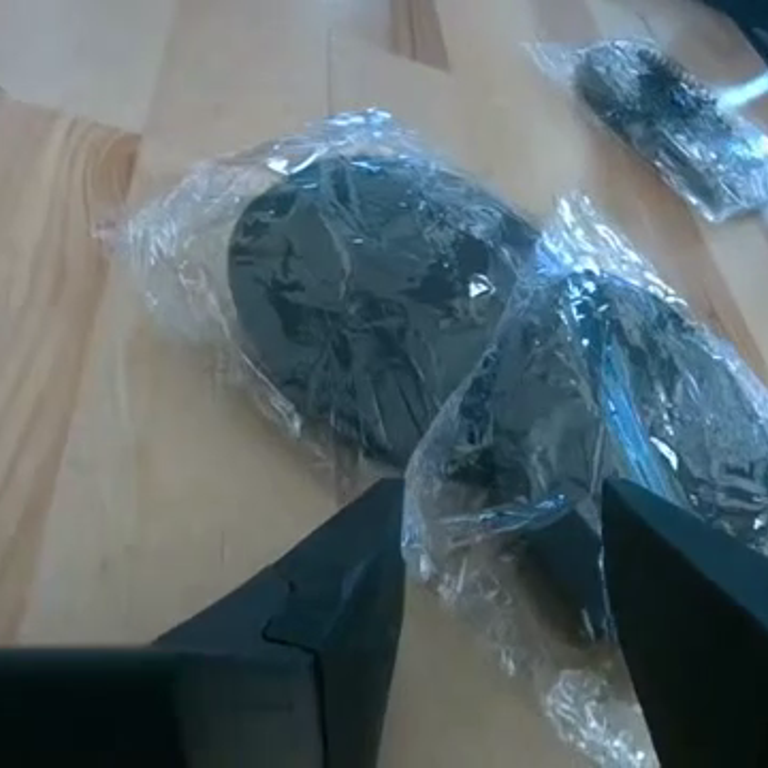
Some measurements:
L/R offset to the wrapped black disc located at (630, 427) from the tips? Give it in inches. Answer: 0.8 in right.
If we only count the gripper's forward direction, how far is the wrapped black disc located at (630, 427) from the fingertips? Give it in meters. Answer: 0.017 m.
